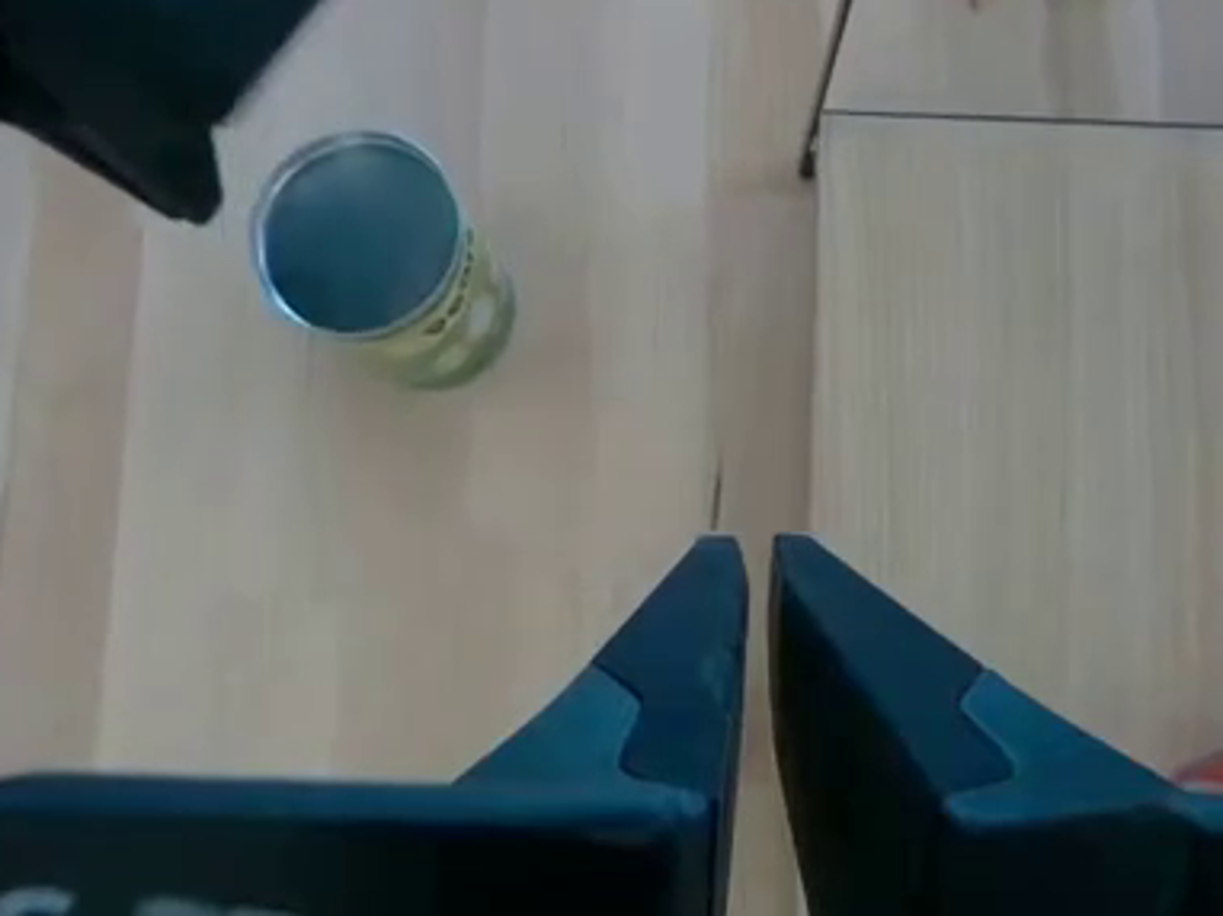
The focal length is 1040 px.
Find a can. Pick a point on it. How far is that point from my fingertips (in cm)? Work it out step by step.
Where the fingertips would meet: at (748, 581), depth ≈ 11.0 cm
Can: at (382, 273), depth ≈ 32.8 cm
Forward = object depth - fingertip depth = 32.8 - 11.0 = 21.8 cm
Right of the fingertips ≈ -9.6 cm
Down from the fingertips ≈ -5.9 cm
Distance = sqrt(forward^2 + right^2 + down^2) = sqrt(21.8^2 + (-9.6)^2 + (-5.9)^2) = 24.5 cm
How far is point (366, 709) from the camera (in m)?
0.397
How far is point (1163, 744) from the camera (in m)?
0.341
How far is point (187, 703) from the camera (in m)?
0.399
